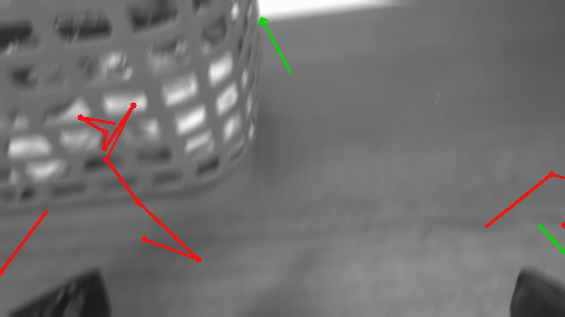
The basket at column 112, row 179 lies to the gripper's left.
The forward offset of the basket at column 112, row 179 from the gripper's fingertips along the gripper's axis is 16.8 centimetres.
